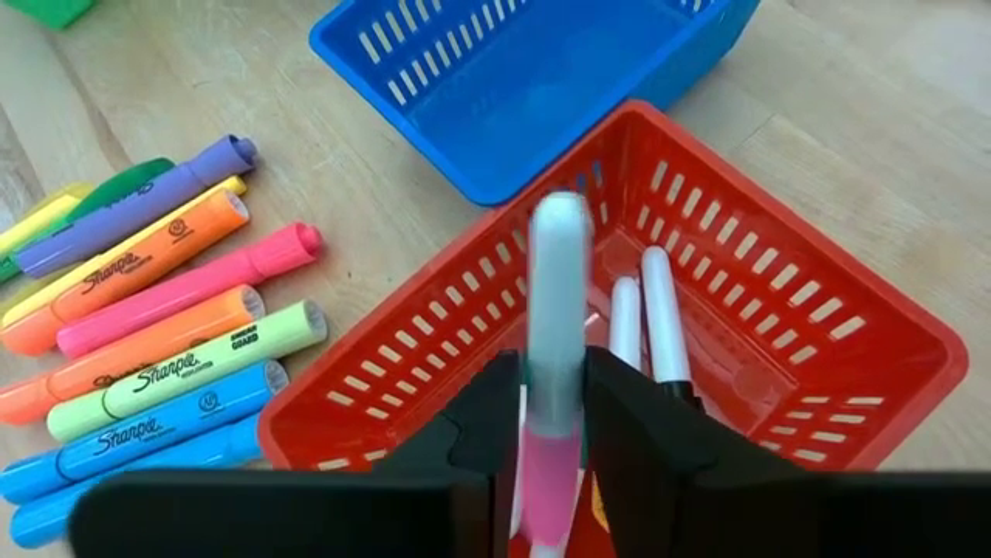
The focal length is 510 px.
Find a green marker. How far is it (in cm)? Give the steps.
Location: (290, 327)
Opposite edges: (50, 432), (322, 316)
Span in the image = sqrt((322 - 50)^2 + (432 - 316)^2) = 296 px
Physical span: about 11.7 cm
Distance = focal length * physical span / span in the image = 510 * 11.7 / 296 = 20.2 cm
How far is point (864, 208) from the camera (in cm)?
18.7
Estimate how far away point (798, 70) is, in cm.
21.1
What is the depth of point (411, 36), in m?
0.218
